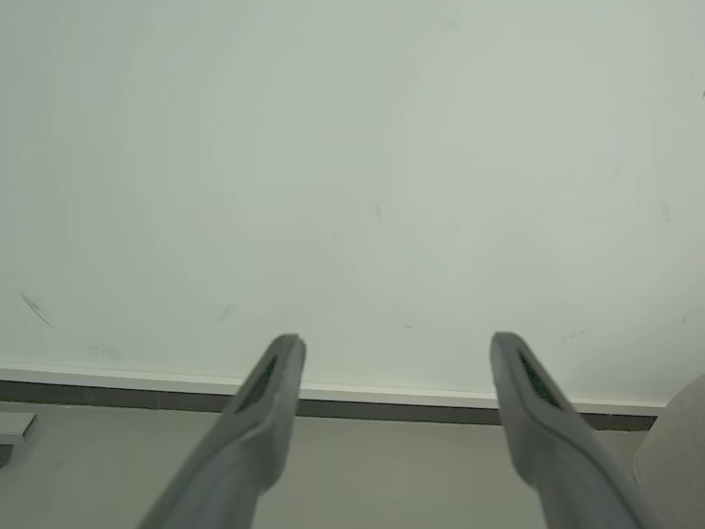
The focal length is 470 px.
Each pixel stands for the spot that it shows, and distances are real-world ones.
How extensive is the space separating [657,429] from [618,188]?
34.5cm

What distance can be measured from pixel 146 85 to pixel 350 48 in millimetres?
242

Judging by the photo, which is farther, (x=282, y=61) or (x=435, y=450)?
(x=435, y=450)

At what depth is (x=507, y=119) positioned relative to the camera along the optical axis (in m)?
0.609

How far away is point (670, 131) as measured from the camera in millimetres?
621

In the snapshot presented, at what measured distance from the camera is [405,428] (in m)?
0.799

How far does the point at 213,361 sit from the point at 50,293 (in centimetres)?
24.4

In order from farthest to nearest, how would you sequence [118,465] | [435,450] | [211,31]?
[435,450], [118,465], [211,31]

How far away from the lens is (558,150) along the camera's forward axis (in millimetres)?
628

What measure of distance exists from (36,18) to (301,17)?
0.947 feet

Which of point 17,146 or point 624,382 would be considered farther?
point 624,382

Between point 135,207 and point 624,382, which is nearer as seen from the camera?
point 135,207

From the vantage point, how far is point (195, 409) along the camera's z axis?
2.530 ft

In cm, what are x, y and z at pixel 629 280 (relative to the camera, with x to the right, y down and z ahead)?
(44.8, 2.4, 71.8)

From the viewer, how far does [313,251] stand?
0.672 meters

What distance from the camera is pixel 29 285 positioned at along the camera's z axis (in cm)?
67.3

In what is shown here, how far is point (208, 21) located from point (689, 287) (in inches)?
31.60

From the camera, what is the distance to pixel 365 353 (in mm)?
753

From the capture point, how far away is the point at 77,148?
602 millimetres

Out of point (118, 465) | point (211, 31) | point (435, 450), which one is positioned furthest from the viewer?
point (435, 450)

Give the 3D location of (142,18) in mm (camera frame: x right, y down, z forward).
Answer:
(-231, -271, 549)

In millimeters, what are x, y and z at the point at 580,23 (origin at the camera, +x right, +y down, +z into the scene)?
(277, -292, 564)

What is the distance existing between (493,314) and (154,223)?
0.516 metres
